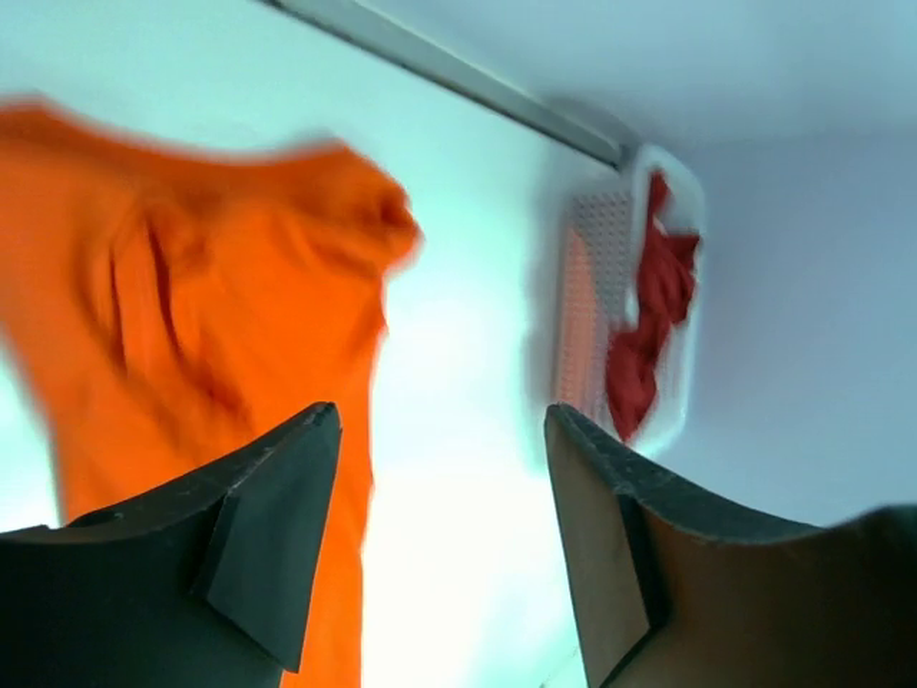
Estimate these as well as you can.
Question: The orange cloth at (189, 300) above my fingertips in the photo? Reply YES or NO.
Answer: YES.

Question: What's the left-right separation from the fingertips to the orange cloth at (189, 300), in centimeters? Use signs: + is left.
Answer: +13.8

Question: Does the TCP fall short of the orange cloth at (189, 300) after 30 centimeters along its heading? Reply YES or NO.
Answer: NO.

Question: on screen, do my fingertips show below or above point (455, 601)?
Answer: Above.

